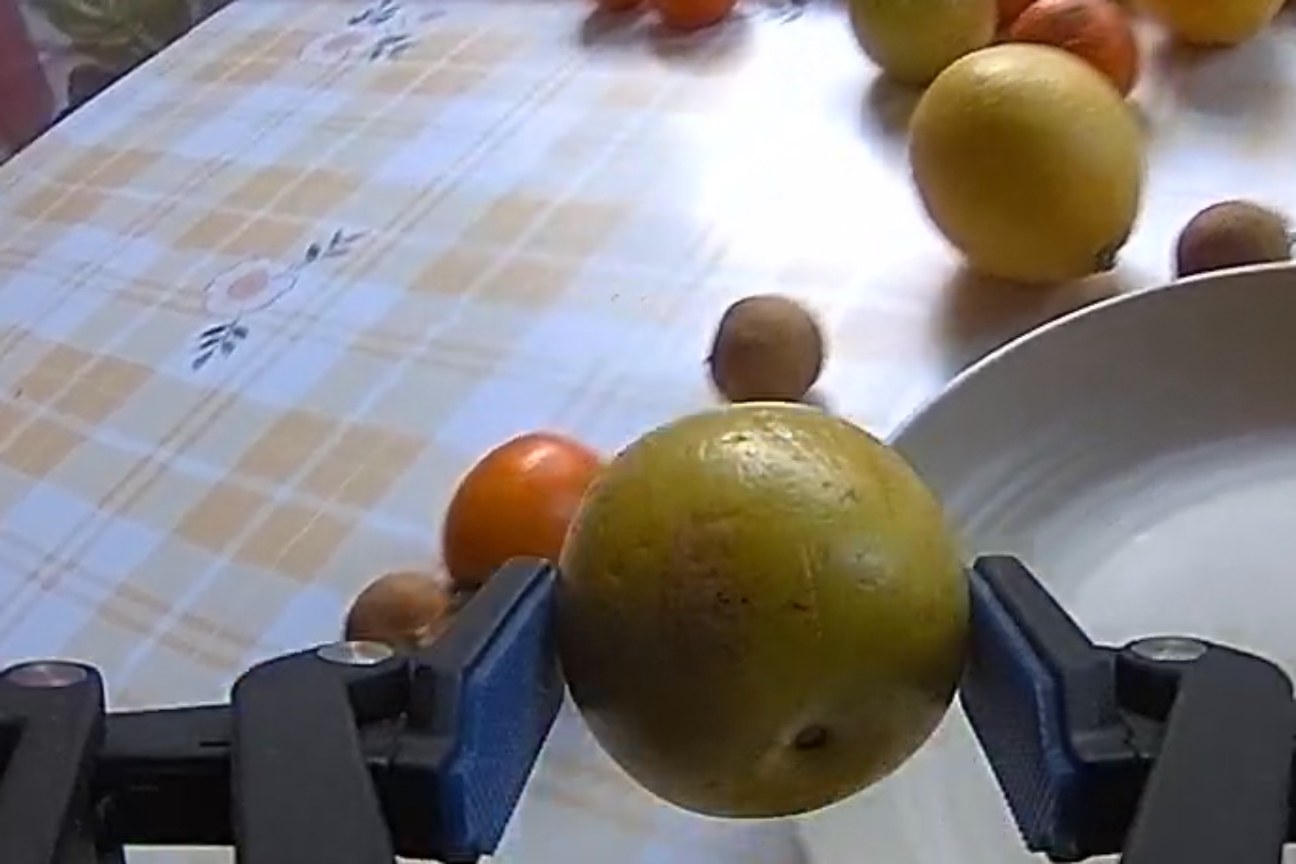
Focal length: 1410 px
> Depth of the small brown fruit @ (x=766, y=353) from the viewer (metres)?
0.312 m
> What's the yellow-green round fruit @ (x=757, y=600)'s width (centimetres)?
3.7 cm
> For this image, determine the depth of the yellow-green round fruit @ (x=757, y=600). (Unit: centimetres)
11.4 cm
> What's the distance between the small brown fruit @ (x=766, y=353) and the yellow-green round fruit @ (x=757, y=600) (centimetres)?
19.8 cm
